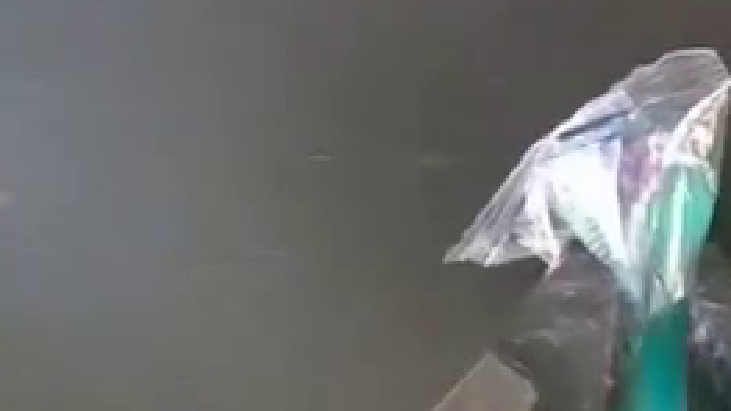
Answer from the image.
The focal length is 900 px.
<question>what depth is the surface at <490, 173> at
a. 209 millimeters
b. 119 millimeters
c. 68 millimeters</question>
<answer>b. 119 millimeters</answer>
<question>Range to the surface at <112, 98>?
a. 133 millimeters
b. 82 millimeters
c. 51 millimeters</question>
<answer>a. 133 millimeters</answer>
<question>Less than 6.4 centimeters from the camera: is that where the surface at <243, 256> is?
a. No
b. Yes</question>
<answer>a. No</answer>
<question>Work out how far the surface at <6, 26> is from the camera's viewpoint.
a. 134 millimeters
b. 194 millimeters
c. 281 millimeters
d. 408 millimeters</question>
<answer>a. 134 millimeters</answer>
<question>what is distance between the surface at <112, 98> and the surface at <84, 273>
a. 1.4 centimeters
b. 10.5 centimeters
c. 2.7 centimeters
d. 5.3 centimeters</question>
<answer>c. 2.7 centimeters</answer>
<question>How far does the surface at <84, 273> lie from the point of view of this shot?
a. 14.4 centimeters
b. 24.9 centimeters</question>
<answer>a. 14.4 centimeters</answer>
